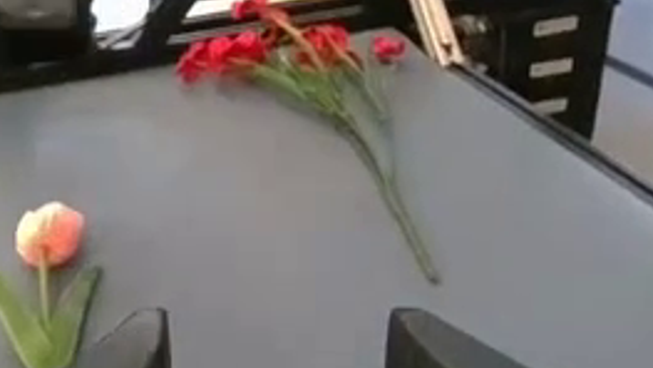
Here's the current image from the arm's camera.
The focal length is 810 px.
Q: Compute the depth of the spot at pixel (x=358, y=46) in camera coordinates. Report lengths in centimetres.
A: Close to 70.5 cm.
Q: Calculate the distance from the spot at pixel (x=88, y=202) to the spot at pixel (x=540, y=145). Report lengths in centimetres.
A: It's about 28.9 cm.
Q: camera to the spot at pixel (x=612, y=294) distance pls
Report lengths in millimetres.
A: Maybe 397 mm.
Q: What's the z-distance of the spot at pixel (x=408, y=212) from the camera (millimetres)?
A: It's roughly 467 mm from the lens.
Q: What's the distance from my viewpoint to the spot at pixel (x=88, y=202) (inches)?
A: That's 19.2 in.
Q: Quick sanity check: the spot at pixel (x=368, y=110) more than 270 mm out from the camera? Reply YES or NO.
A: YES
